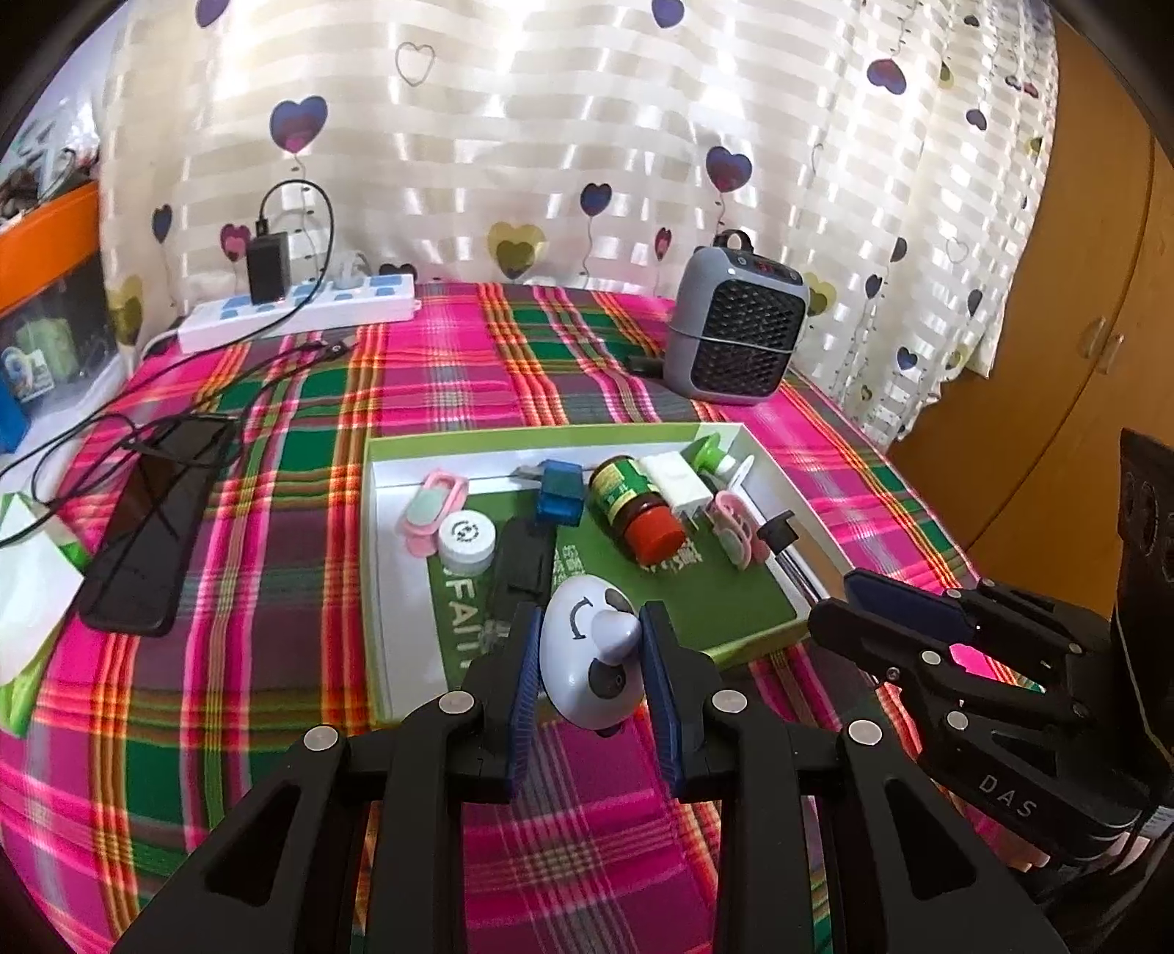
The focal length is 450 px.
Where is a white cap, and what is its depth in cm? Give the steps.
Position in the image: (467, 538)
Edges: (466, 510), (466, 576)
Apparent size = 576 − 510 = 66 px
True size ≈ 3.1 cm
Distance = focal length × true size ÷ apparent size = 450 × 3.1 ÷ 66 = 21.1 cm
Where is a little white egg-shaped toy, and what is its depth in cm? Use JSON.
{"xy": [588, 643], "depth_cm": 10.9}
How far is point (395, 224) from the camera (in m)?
0.396
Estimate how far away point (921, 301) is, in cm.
64.4
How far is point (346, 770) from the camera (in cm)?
6.0
